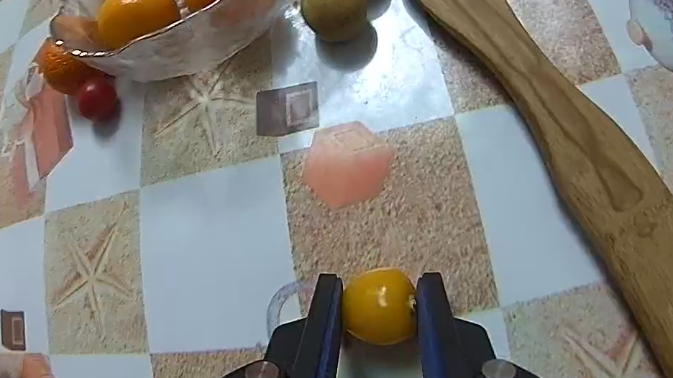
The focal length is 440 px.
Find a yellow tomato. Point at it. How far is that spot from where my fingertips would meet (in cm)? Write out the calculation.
Where the fingertips would meet: at (380, 298), depth: about 12.9 cm
Yellow tomato: at (379, 307), depth: about 11.0 cm
Ahead = object depth - fingertip depth = 11.0 - 12.9 = -1.9 cm
Right of the fingertips: about -0.1 cm
Down from the fingertips: about -0.3 cm
Straight-line distance = sqrt(ahead^2 + right^2 + down^2) = sqrt((-1.9)^2 + (-0.1)^2 + (-0.3)^2) = 1.9 cm
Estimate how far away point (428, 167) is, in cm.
14.5
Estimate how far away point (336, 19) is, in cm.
15.1
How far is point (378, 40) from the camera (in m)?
0.163
